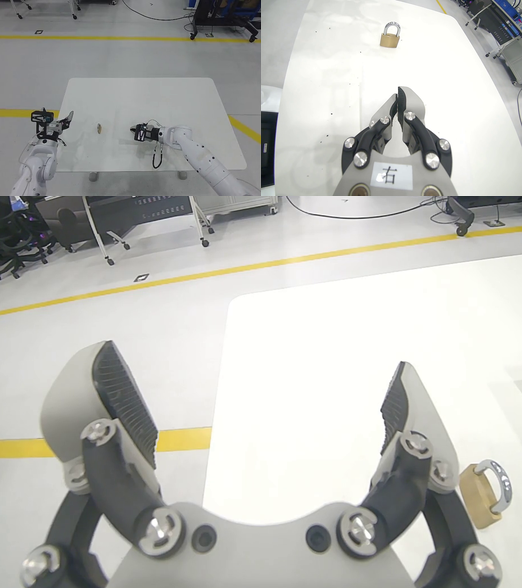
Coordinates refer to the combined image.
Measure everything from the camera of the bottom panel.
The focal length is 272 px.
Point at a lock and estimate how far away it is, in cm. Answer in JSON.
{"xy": [482, 498], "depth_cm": 21.0}
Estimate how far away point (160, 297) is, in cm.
223.1
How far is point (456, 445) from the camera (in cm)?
27.2
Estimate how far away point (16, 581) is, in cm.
92.0
